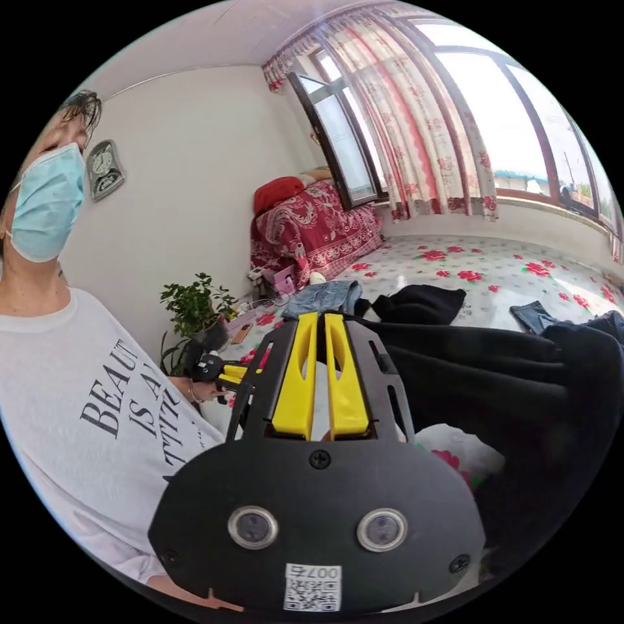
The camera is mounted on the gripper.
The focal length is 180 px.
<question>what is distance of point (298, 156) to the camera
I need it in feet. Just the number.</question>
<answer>5.9</answer>
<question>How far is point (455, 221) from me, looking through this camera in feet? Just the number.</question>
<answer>4.4</answer>
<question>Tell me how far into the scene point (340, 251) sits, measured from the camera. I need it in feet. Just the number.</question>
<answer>5.3</answer>
